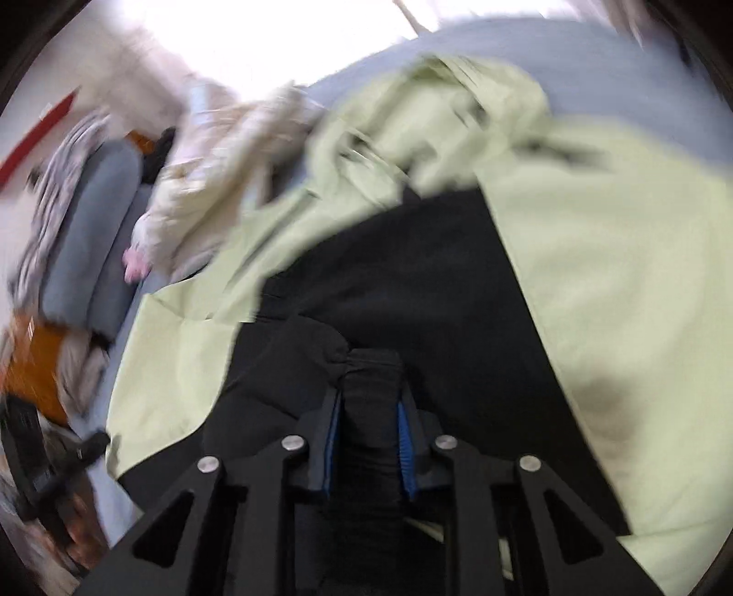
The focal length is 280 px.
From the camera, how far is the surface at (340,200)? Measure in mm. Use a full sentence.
The estimated depth of the surface at (340,200) from the camera is 224 mm.
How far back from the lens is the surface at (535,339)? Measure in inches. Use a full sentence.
In this image, the depth of the surface at (535,339) is roughly 4.4 in.
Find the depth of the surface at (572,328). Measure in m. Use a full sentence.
In camera coordinates, the surface at (572,328) has a depth of 0.105 m.
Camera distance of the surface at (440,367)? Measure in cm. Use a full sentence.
The distance from the camera to the surface at (440,367) is 12.8 cm.
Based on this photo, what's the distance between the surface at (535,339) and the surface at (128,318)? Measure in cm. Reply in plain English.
Straight-line distance, the surface at (535,339) to the surface at (128,318): 92.7 cm.
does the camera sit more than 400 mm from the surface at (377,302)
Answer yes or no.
no
